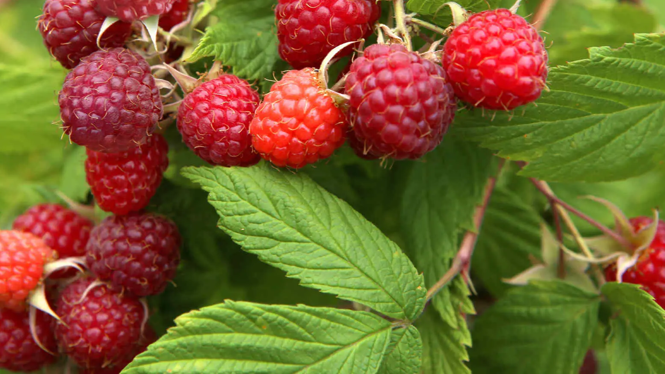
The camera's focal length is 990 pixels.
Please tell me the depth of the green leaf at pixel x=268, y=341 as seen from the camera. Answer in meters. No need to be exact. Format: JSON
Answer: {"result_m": 0.16}
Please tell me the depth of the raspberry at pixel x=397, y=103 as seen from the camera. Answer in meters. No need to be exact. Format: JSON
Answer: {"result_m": 0.15}
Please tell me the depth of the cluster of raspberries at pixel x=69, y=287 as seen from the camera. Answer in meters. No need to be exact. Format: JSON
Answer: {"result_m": 0.18}
